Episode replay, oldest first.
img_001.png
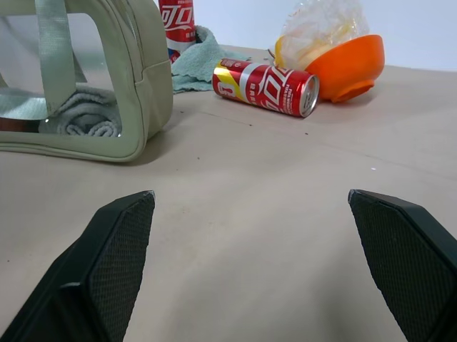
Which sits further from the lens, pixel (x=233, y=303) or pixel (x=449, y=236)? pixel (x=233, y=303)
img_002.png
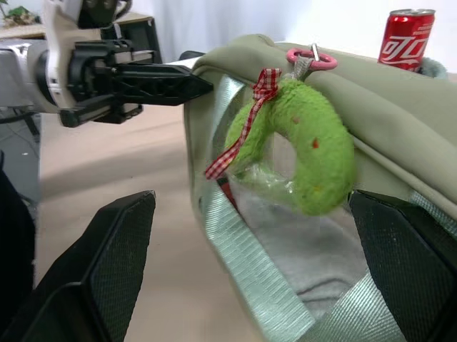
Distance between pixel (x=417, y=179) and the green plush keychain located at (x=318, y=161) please 35 mm
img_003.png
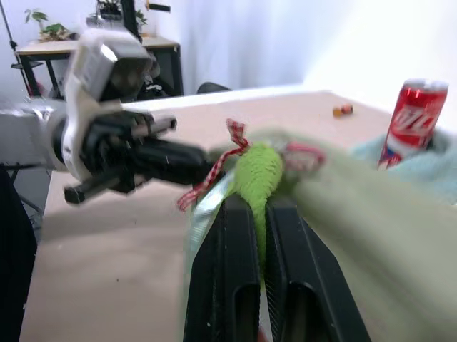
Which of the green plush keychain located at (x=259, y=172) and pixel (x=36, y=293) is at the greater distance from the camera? pixel (x=36, y=293)
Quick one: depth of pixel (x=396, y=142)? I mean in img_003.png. 412 mm
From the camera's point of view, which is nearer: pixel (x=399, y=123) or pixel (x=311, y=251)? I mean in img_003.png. pixel (x=311, y=251)
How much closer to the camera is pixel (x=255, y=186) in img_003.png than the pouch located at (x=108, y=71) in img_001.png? 155 mm
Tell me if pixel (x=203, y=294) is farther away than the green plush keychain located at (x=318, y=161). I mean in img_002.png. yes
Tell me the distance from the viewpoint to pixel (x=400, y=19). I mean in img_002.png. 367 mm
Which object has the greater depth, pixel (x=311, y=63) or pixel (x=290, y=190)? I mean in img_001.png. pixel (x=311, y=63)
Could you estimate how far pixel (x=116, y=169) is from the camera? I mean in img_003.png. 210 mm
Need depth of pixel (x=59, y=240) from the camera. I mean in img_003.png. 334 mm
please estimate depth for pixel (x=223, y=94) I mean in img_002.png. 194 mm
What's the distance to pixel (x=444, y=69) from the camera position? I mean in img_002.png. 386 mm
